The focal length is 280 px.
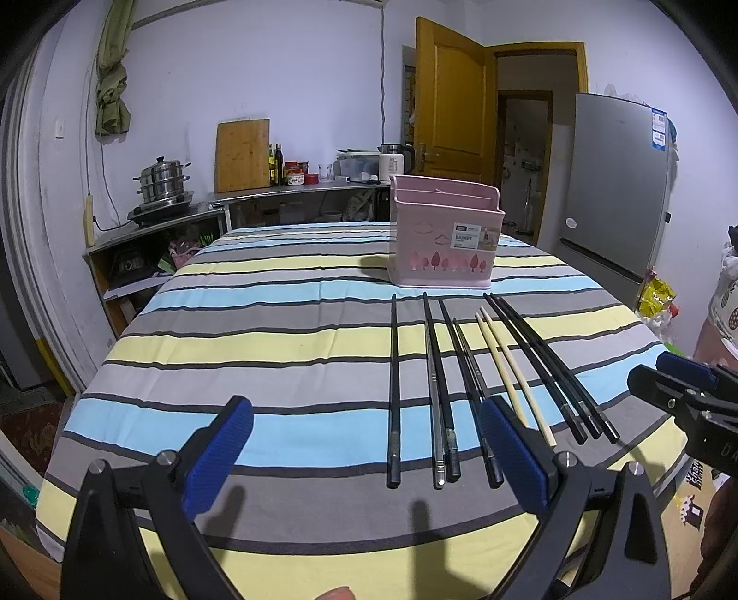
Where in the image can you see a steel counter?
(201, 209)

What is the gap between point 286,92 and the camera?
1.281 m

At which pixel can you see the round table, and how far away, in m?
(277, 333), 0.274 m

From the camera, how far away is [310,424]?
0.608ft

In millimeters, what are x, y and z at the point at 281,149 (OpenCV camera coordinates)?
(-510, -1019, 1458)

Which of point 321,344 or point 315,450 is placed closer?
point 315,450

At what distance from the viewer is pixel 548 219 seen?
259.0cm

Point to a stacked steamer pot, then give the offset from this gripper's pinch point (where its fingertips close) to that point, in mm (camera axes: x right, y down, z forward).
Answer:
(162, 183), offset (-953, -664, 836)

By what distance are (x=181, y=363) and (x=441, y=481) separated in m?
0.243

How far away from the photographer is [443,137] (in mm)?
1557

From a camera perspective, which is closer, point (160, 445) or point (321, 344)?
point (160, 445)

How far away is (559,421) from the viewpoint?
179 mm

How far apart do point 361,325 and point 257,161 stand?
153.8 centimetres

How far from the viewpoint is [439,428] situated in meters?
0.183

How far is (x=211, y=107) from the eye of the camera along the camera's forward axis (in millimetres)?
1118

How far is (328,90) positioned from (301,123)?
0.298 metres

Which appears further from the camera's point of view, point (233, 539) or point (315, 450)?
point (315, 450)

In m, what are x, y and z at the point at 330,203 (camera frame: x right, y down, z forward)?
(-0.222, -0.731, 1.720)

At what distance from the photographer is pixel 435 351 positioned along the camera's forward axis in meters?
0.255

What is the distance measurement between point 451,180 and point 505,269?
0.172 metres
